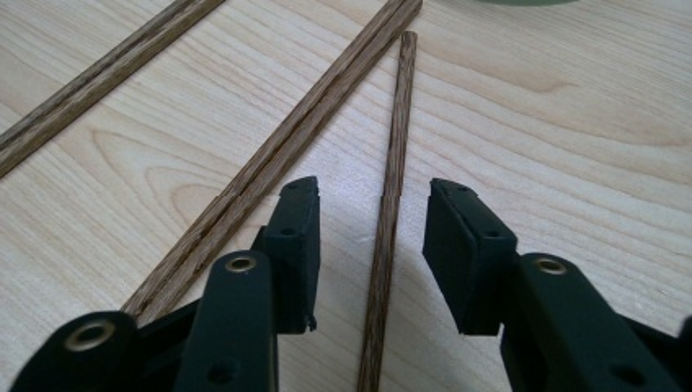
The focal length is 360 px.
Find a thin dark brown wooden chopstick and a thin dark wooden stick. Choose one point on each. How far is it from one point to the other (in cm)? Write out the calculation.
Thin dark brown wooden chopstick: at (152, 301), depth: about 11.4 cm
Thin dark wooden stick: at (382, 258), depth: about 11.9 cm
Difference across the image: about 7.6 cm
Depth difference = 11.9 - 11.4 = 0.5 cm
Straight-line distance = sqrt(difference across the image^2 + depth difference^2) = sqrt(7.6^2 + 0.5^2) = 7.6 cm
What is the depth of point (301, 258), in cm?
7.2
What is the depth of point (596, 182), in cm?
13.2
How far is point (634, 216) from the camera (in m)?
0.126
